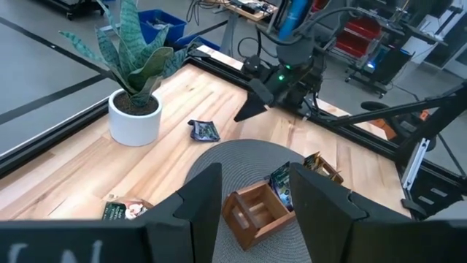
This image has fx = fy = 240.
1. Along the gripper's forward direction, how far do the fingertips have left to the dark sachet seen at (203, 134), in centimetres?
40.9 centimetres
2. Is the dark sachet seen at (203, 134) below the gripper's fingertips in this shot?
No
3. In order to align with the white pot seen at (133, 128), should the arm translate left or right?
Left
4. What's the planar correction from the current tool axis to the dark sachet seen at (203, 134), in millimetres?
Left: 85 millimetres, then down: 129 millimetres
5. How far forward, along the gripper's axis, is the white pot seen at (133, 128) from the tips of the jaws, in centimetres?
31.0 centimetres
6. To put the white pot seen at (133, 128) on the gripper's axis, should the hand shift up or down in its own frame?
Down
